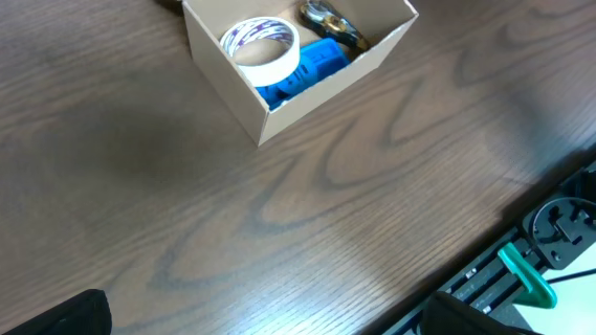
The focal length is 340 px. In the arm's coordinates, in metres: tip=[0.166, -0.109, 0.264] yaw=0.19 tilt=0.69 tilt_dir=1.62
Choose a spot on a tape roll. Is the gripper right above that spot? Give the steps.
Tape roll: pixel (259, 27)
Spot straight below the gripper: (234, 277)
Error right in the image ~ 0.021 m
Error up in the image ~ 0.290 m
Image right, in the arm's axes = (cos(yaw), sin(yaw)) = (cos(0.19), sin(0.19)) = (0.982, 0.189)
Image up, in the arm's axes = (-sin(yaw), cos(yaw)) = (-0.189, 0.982)
Move = error right * image right + error up * image up = 0.021 * (0.982, 0.189) + 0.290 * (-0.189, 0.982) = (-0.034, 0.289) m
Goal = tip + move = (0.166, -0.109) + (-0.034, 0.289) = (0.132, 0.180) m
Length of the move = sqrt((-0.034)**2 + 0.289**2) = 0.291 m
Lined up (within 0.02 m)? 0.291 >= 0.02, so no
